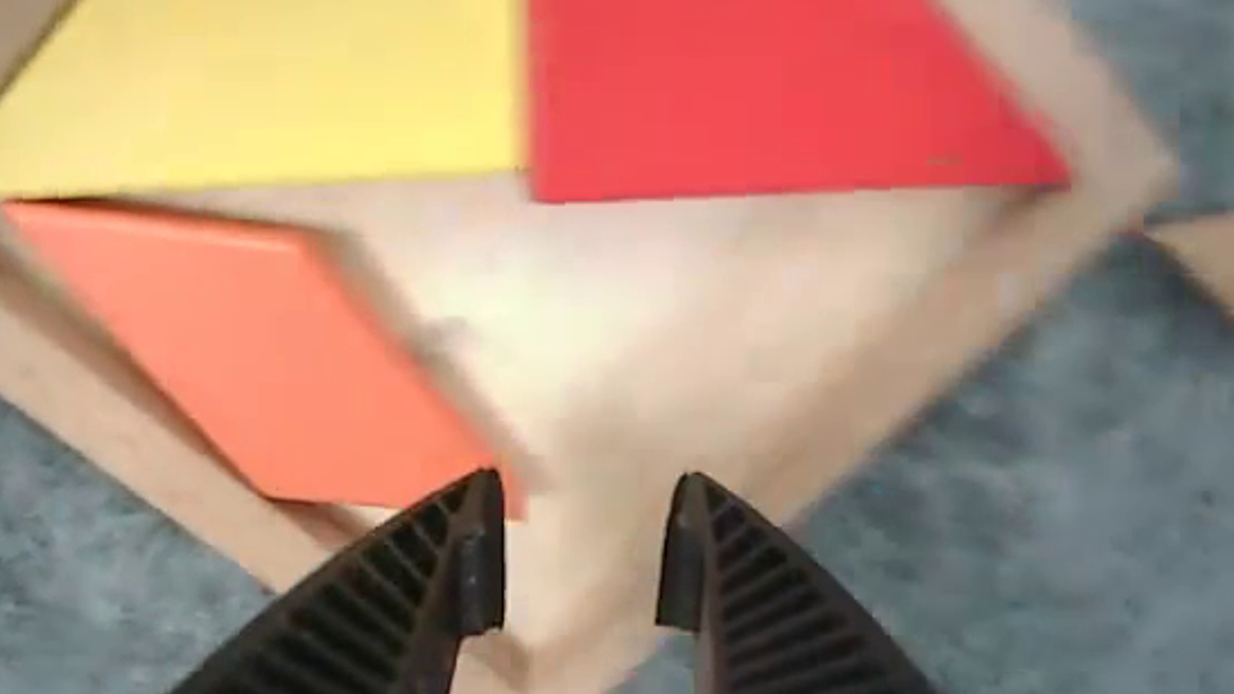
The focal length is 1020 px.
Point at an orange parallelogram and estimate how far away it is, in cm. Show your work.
Position in the image: (261, 349)
Edges: (172, 402), (328, 258)
Size in the image = sqrt((328 - 172)^2 + (402 - 258)^2) = 212 px
Real size ≈ 2.9 cm
Depth = focal length * real size / size in the image = 1020 * 2.9 / 212 = 14.0 cm
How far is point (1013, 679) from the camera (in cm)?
16.6
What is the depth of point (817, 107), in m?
0.128
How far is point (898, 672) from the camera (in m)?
0.092
